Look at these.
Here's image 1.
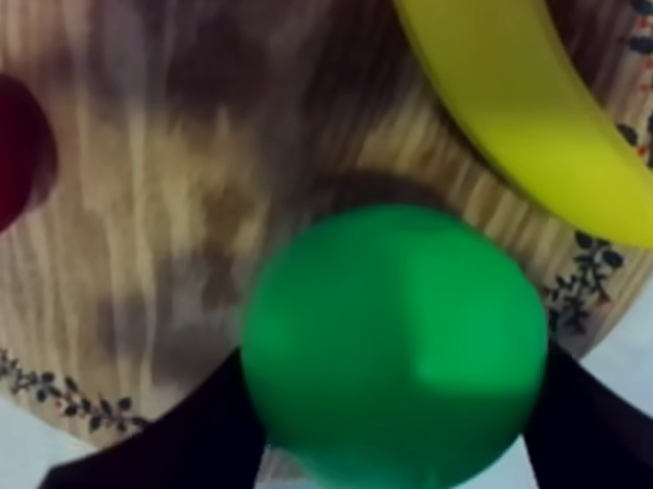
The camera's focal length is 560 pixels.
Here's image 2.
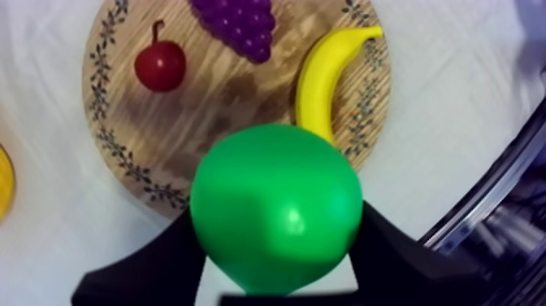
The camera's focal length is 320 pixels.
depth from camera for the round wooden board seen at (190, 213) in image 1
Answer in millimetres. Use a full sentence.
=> The round wooden board seen at (190, 213) in image 1 is at a depth of 180 mm.
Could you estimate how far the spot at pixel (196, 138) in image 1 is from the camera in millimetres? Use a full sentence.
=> The spot at pixel (196, 138) in image 1 is at a depth of 168 mm.
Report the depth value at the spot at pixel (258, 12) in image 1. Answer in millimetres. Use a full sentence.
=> Relative to the camera, the spot at pixel (258, 12) in image 1 sits at a depth of 149 mm.
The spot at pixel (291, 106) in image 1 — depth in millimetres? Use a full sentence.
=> As far as I can tell, the spot at pixel (291, 106) in image 1 is 162 mm from the camera.
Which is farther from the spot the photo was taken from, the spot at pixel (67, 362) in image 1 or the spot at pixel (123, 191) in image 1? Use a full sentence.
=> Of the spot at pixel (67, 362) in image 1 and the spot at pixel (123, 191) in image 1, the more distant from the viewpoint is the spot at pixel (67, 362) in image 1.
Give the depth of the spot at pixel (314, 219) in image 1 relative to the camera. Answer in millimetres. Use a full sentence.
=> The depth of the spot at pixel (314, 219) in image 1 is 178 mm.
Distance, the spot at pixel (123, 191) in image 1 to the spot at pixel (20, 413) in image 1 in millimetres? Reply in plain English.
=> Straight-line distance, the spot at pixel (123, 191) in image 1 to the spot at pixel (20, 413) in image 1: 138 mm.
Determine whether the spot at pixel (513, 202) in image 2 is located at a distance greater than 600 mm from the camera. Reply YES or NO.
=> NO
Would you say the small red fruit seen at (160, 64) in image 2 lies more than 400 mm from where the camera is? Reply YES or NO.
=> NO
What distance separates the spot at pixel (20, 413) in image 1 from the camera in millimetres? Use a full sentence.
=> The camera's distance to the spot at pixel (20, 413) in image 1 comes out to 232 mm.
